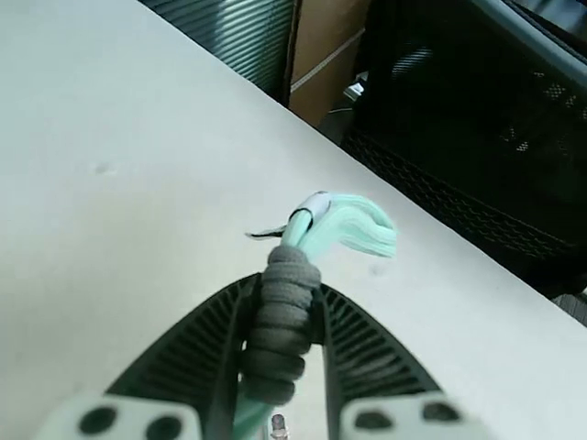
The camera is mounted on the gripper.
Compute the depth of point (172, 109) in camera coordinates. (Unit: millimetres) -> 448 mm
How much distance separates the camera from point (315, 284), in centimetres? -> 12.9 cm
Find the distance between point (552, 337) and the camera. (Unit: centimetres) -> 40.9 cm
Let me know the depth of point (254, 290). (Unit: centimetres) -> 12.6 cm
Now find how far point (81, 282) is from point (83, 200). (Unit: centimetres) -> 8.0 cm
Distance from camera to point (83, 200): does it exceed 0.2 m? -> yes
